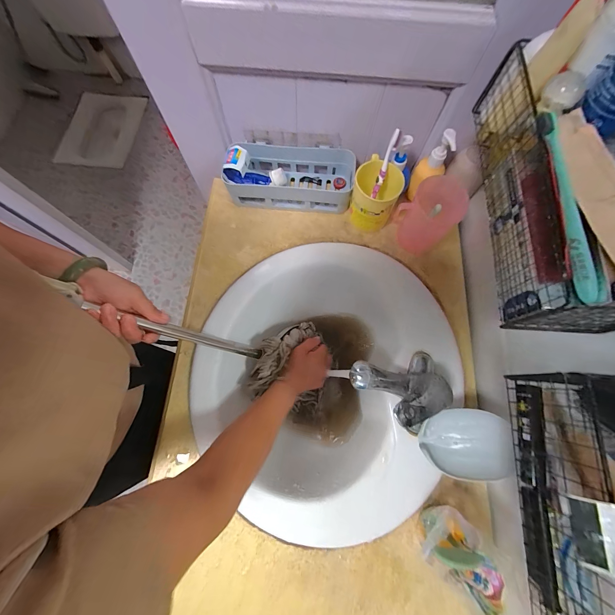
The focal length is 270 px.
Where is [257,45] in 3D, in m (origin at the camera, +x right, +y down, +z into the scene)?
(-0.076, -0.398, 0.405)

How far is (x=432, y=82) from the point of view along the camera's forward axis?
409 millimetres

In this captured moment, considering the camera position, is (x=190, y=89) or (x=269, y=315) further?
(x=269, y=315)

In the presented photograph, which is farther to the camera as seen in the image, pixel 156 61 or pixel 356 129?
pixel 356 129

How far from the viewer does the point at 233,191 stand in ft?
1.713

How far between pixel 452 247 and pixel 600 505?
1.353 feet

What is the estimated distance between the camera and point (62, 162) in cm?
142.8

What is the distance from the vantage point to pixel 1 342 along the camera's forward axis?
0.563 ft

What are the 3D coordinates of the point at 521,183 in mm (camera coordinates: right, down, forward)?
(221, -128, 276)

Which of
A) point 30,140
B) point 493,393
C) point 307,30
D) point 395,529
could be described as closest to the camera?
point 307,30

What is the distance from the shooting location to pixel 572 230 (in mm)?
233

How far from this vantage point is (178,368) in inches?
18.08

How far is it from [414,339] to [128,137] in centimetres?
191.0

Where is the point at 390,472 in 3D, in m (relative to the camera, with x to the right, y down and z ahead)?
(0.129, 0.257, 0.415)

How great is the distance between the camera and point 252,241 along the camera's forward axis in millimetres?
539

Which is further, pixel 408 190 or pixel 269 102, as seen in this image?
pixel 408 190

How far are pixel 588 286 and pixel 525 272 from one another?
0.045 m

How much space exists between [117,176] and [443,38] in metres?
1.649

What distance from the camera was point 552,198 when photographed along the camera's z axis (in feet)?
0.759

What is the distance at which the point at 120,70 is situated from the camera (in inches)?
56.22

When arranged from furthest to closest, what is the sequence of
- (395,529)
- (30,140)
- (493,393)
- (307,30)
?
(30,140)
(493,393)
(395,529)
(307,30)

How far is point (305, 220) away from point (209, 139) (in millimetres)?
232

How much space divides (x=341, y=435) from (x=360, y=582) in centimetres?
19.7
